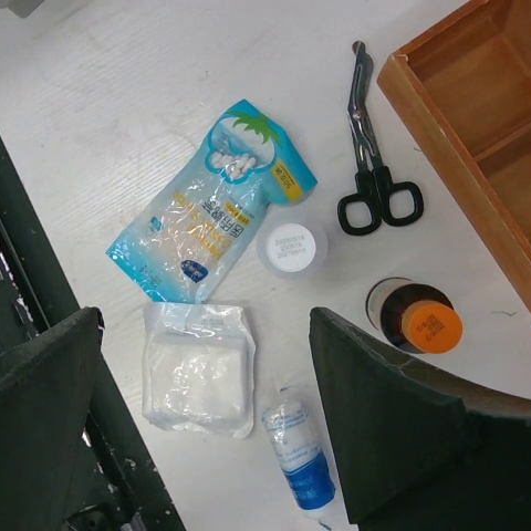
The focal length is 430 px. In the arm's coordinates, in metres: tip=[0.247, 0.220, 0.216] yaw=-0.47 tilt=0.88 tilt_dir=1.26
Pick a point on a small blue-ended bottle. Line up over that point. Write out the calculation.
Small blue-ended bottle: at (288, 423)
Spot straight below the gripper: (252, 282)
Gap right in the picture ≈ 0.029 m
Gap up in the picture ≈ -0.104 m
Picture right, in the arm's axes = (cos(yaw), sin(yaw)) = (cos(-0.47), sin(-0.47)) = (0.892, -0.453)
Picture up, in the arm's axes = (-sin(yaw), cos(yaw)) = (0.453, 0.892)
Move = gap right * picture right + gap up * picture up = 0.029 * (0.892, -0.453) + (-0.104) * (0.453, 0.892) = (-0.021, -0.106) m
Target = tip + move = (0.247, 0.220) + (-0.021, -0.106) = (0.226, 0.114) m
Length of the move = sqrt((-0.021)^2 + (-0.106)^2) = 0.108 m
Lined up before the move (within 0.02 m)? 0.108 >= 0.02, so no
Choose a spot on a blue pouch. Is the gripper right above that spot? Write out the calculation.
Blue pouch: at (179, 248)
Spot straight below the gripper: (252, 282)
Gap right in the picture ≈ -0.060 m
Gap up in the picture ≈ 0.028 m
Picture right, in the arm's axes = (cos(yaw), sin(yaw)) = (cos(-0.47), sin(-0.47)) = (0.892, -0.453)
Picture up, in the arm's axes = (-sin(yaw), cos(yaw)) = (0.453, 0.892)
Move = gap right * picture right + gap up * picture up = -0.060 * (0.892, -0.453) + 0.028 * (0.453, 0.892) = (-0.041, 0.052) m
Target = tip + move = (0.247, 0.220) + (-0.041, 0.052) = (0.206, 0.272) m
Length of the move = sqrt((-0.041)^2 + 0.052^2) = 0.066 m
Lined up (within 0.02 m)? 0.066 >= 0.02, so no
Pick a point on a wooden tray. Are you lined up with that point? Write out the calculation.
Wooden tray: at (474, 87)
Spot straight below the gripper: (252, 282)
Gap right in the picture ≈ 0.162 m
Gap up in the picture ≈ 0.145 m
Picture right, in the arm's axes = (cos(yaw), sin(yaw)) = (cos(-0.47), sin(-0.47)) = (0.892, -0.453)
Picture up, in the arm's axes = (-sin(yaw), cos(yaw)) = (0.453, 0.892)
Move = gap right * picture right + gap up * picture up = 0.162 * (0.892, -0.453) + 0.145 * (0.453, 0.892) = (0.210, 0.056) m
Target = tip + move = (0.247, 0.220) + (0.210, 0.056) = (0.457, 0.276) m
Length of the move = sqrt(0.210^2 + 0.056^2) = 0.217 m
Lined up (within 0.02 m)? 0.217 >= 0.02, so no
